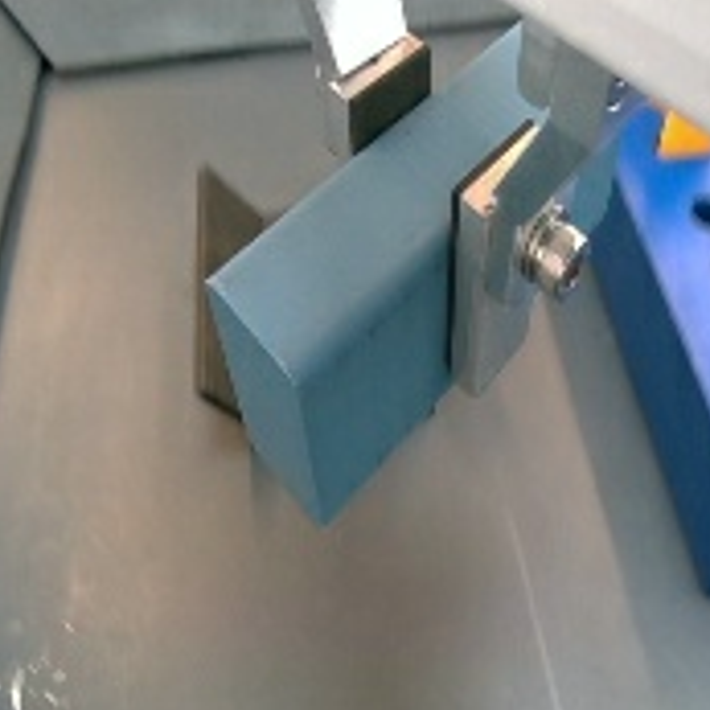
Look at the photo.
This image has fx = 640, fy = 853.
Question: Camera-to-spot at (572, 539) range in centimetres? Just the number.
Answer: 27

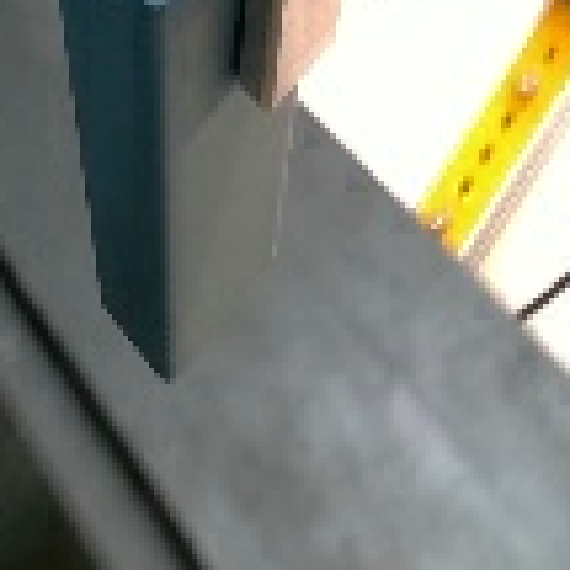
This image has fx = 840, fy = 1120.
Question: Camera-to-spot at (492, 210) range in centimetres? Just the number.
Answer: 53

